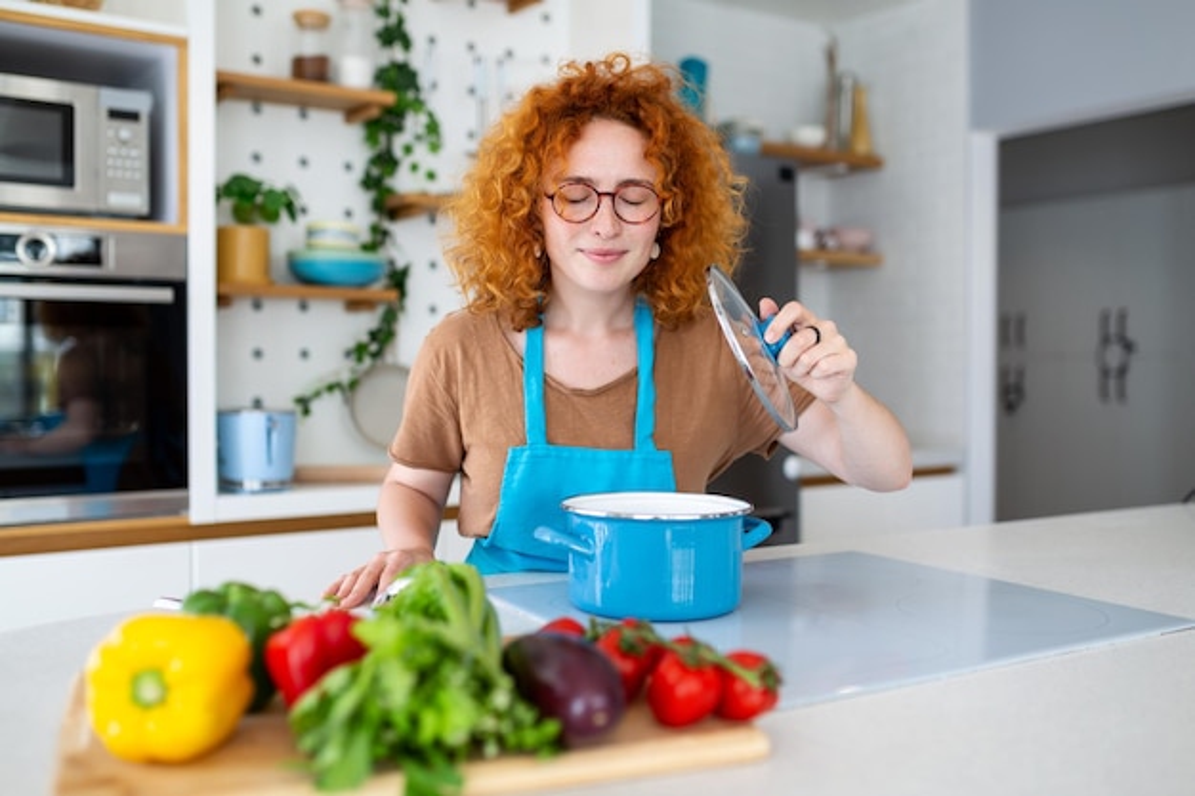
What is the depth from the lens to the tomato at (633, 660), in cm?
100.2
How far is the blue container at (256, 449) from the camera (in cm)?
310.2
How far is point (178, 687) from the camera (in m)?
0.851
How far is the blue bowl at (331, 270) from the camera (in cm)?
335.7
